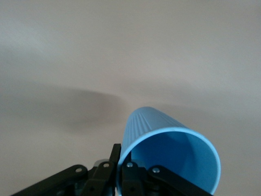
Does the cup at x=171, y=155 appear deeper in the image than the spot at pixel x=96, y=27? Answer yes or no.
No.

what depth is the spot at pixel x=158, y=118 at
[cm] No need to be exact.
The depth is 19 centimetres.

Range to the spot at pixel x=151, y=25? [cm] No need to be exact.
Around 27 centimetres.

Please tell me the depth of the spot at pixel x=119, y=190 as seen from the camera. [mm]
It's about 114 millimetres away.

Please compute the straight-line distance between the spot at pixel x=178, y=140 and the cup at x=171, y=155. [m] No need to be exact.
That's roughly 0.02 metres.

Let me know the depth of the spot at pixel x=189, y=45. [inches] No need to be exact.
I'd estimate 12 inches.

